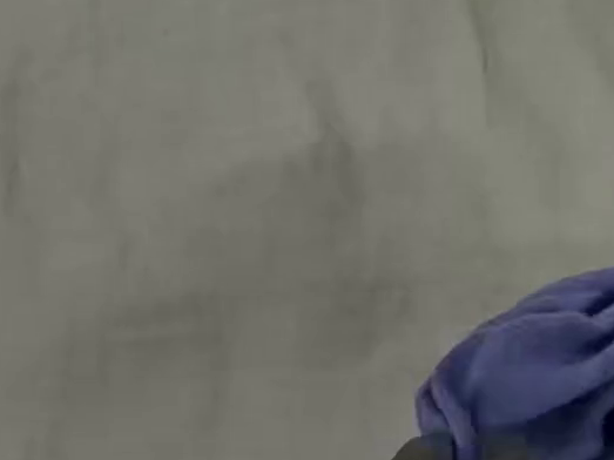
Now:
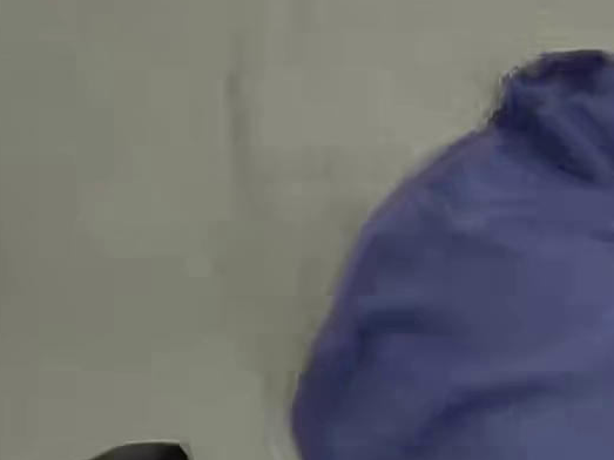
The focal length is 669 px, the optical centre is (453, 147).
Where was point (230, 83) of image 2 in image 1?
[23, 85]
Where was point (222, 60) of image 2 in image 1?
[17, 62]
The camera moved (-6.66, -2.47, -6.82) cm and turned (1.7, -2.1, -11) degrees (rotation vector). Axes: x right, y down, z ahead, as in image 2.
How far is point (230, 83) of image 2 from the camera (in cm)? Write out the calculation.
Same point in image 1: (23, 85)
Lens distortion: too large to triangulate
Depth ≈ 36.1 cm
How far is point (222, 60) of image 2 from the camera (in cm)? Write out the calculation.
Same point in image 1: (17, 62)
Lens distortion: too large to triangulate
Depth ≈ 37.3 cm
